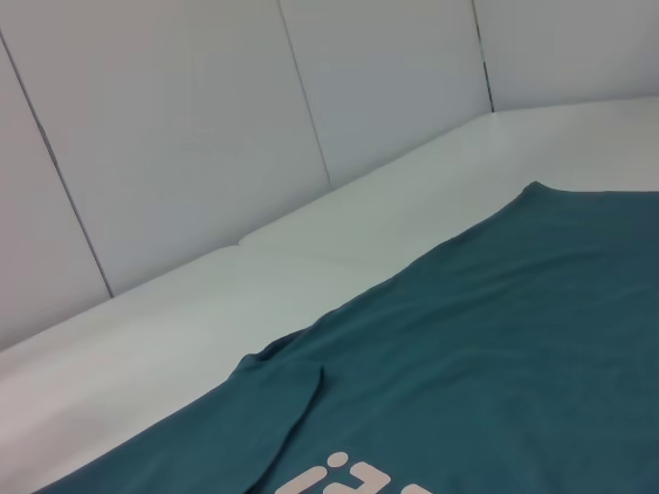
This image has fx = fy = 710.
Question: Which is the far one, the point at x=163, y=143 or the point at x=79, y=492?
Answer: point at x=163, y=143

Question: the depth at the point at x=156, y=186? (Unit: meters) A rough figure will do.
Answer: 0.96

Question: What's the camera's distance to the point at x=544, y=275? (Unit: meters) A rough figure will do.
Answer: 0.61

